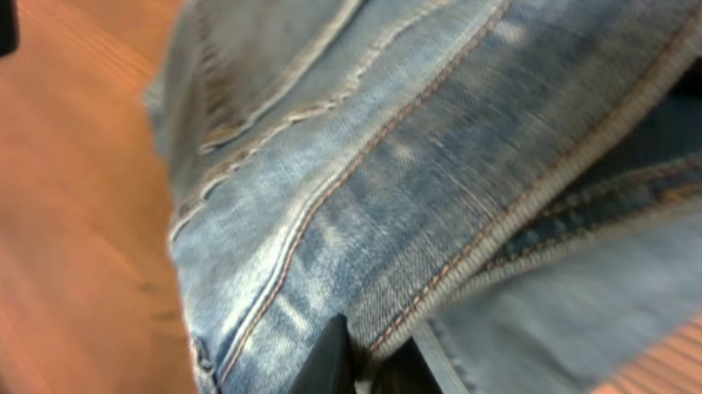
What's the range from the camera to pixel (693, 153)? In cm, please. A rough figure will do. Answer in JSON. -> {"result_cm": 17}
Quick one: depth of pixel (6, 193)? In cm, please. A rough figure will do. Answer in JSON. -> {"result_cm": 51}
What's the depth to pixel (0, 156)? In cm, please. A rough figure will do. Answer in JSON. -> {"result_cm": 51}
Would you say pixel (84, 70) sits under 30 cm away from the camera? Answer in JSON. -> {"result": false}
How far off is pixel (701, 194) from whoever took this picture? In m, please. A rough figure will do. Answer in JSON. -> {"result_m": 0.17}
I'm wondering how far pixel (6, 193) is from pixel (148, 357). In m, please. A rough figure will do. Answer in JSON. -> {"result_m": 0.29}
